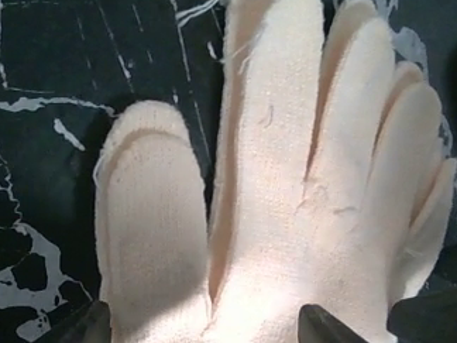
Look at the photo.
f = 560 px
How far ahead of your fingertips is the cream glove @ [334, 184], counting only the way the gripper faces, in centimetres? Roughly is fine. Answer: Looks like 5 centimetres.
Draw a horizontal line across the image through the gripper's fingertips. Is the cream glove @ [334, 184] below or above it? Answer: In the image, the cream glove @ [334, 184] is above the gripper's fingertips.
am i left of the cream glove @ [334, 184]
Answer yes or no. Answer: yes
